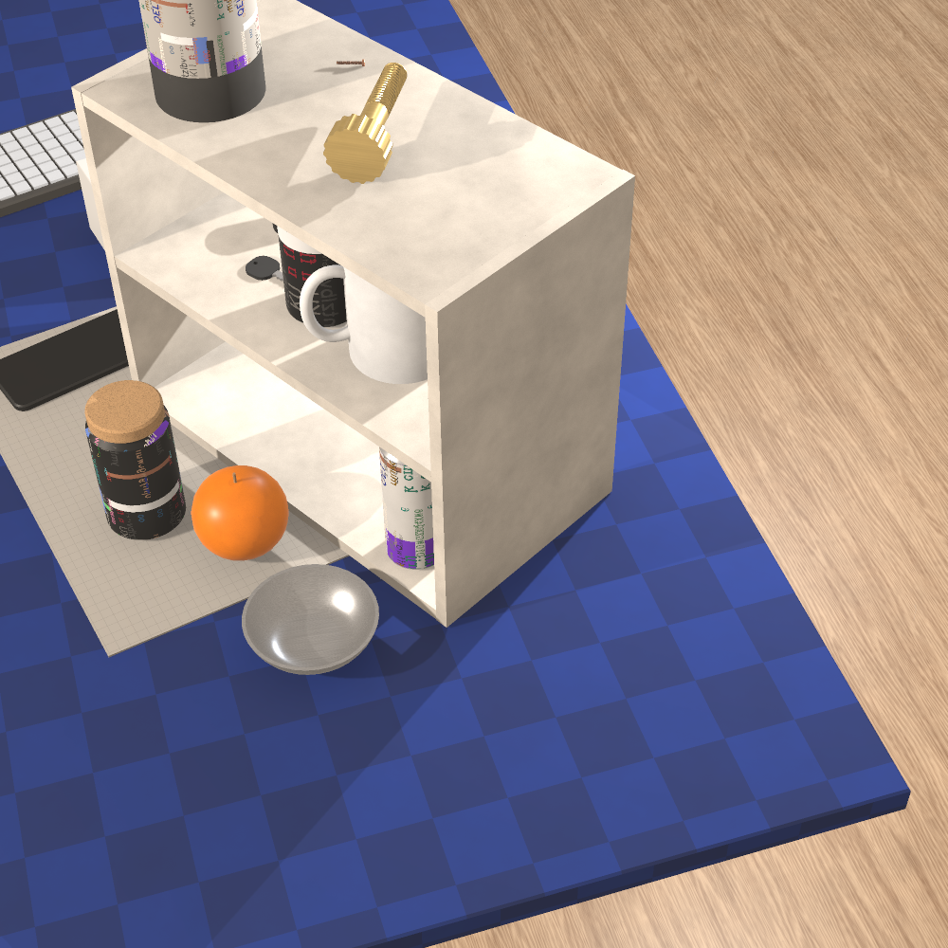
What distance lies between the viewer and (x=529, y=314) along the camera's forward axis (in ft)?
4.111

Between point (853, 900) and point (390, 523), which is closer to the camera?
point (390, 523)

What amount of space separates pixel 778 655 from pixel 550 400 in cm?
28.3

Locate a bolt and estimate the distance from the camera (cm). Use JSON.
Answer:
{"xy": [365, 134], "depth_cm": 123.0}

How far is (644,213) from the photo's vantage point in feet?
9.513

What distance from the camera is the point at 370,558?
4.736 ft

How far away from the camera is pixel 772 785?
1.298m

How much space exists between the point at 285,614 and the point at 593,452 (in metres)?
0.295

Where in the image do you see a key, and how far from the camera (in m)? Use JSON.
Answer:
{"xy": [264, 268], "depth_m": 1.450}

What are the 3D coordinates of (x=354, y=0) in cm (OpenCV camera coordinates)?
(-14.9, -58.8, 210.4)

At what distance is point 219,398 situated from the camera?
158.3 cm

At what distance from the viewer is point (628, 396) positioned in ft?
5.253

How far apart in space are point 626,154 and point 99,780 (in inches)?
77.71

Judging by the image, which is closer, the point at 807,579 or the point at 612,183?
the point at 612,183

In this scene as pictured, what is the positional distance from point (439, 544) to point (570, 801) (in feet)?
0.732

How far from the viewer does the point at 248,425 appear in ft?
5.113

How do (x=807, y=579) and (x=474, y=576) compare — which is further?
(x=807, y=579)

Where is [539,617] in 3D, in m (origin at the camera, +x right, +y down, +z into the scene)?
(0.055, 0.120, 1.415)

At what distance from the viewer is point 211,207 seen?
151.7 centimetres
